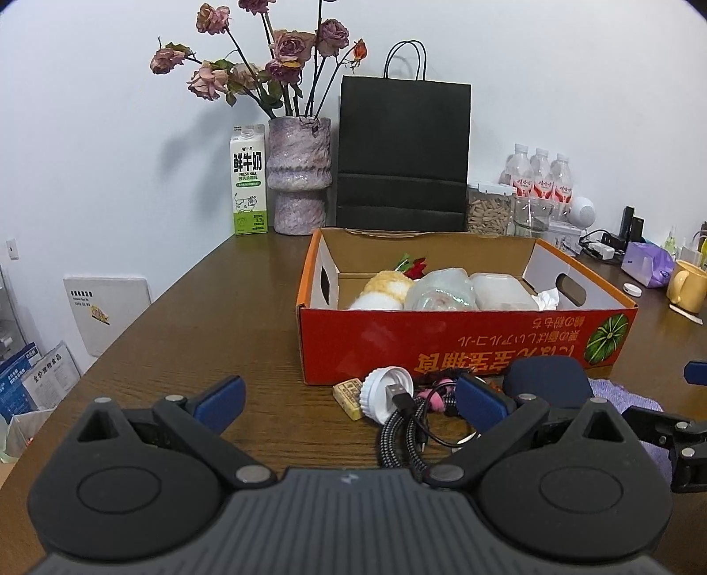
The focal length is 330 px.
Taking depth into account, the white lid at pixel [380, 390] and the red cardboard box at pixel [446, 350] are 6.2 centimeters apart.
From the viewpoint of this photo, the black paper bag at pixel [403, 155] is 58.2 centimeters away.
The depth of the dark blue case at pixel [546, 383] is 20.6 centimeters.
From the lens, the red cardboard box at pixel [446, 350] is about 23.9 centimeters away.
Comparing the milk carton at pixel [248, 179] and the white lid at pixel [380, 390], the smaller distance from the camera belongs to the white lid.
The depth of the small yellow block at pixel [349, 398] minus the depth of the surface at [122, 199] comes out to -50.6 centimeters.
